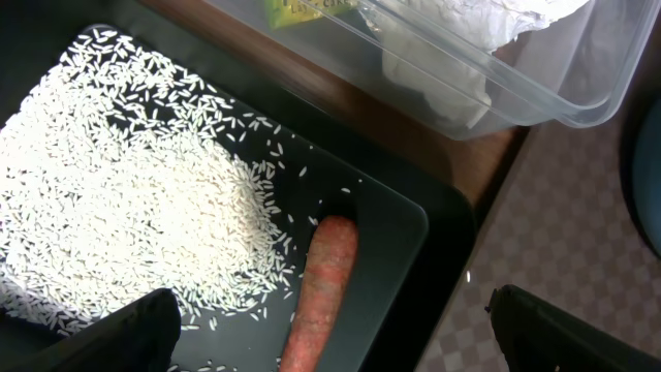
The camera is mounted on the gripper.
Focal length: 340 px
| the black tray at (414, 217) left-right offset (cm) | right 5.5 |
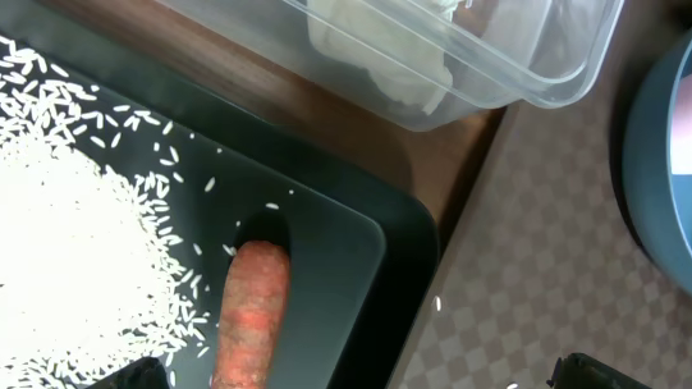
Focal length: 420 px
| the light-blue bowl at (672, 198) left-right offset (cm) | right 16.7 |
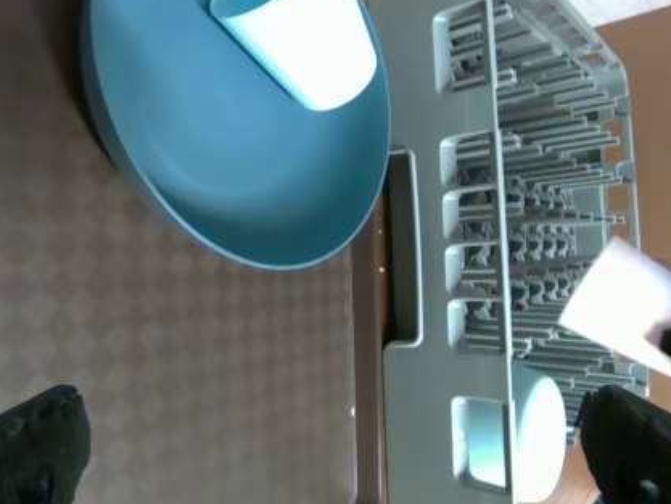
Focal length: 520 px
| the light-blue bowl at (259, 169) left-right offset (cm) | left 4.5 |
